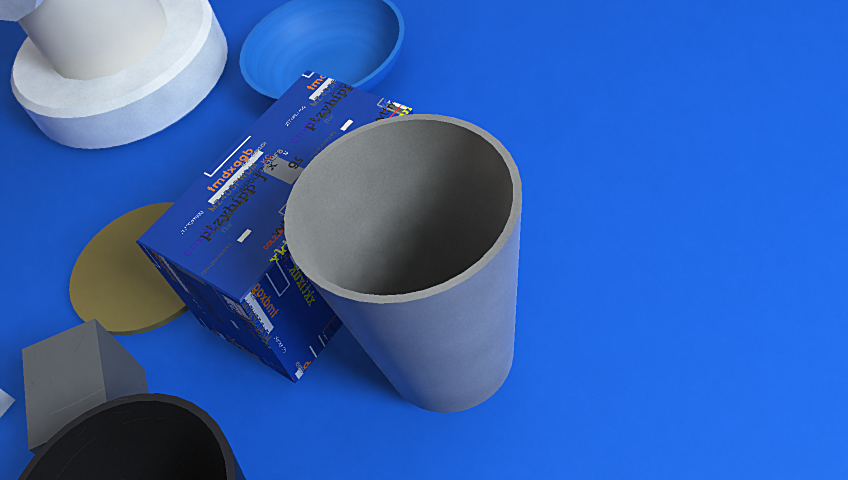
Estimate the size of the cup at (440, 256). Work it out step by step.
Physical span ≈ 11.3 cm
Opposite edges: (344, 135), (513, 348)
Span in the image = √((513 − 344)² + (348 − 135)²) = 272 px
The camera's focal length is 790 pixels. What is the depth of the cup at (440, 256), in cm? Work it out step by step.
Depth = focal length × physical span ÷ span in the image = 790 × 11.3 ÷ 272 = 32.8 cm
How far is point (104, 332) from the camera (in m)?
0.358
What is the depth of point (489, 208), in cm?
31.4
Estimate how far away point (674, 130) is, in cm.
42.2
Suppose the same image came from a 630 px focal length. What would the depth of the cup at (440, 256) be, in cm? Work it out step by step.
Depth = focal length × physical span ÷ span in the image = 630 × 11.3 ÷ 272 = 26.2 cm
